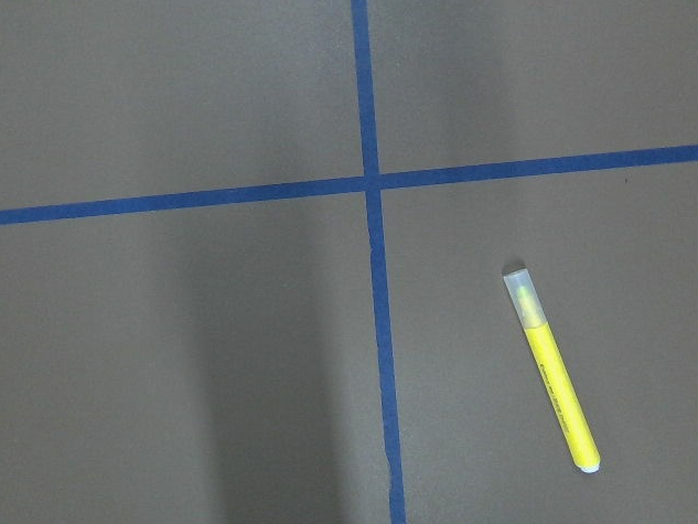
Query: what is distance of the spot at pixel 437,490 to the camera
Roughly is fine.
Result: 34 centimeters
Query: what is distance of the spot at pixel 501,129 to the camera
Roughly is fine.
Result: 33 centimeters
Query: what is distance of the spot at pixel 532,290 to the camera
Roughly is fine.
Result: 32 centimeters
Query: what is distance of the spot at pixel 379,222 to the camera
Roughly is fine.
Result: 33 centimeters
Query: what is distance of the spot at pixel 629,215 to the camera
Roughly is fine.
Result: 32 centimeters
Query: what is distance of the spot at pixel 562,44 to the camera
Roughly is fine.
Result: 32 centimeters
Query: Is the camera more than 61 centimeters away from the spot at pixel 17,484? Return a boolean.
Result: False
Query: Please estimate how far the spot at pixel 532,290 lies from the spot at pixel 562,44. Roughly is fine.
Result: 16 centimeters
